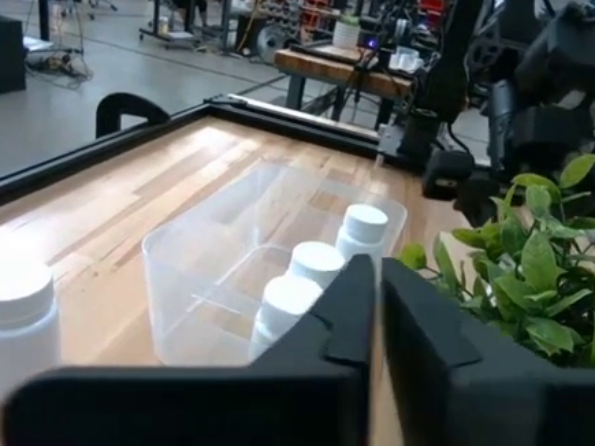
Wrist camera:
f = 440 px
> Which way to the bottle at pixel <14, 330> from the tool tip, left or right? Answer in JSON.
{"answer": "left"}
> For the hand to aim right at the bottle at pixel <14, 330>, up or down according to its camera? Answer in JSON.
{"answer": "down"}
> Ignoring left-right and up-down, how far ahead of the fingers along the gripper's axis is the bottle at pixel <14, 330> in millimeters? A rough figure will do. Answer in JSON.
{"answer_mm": 88}
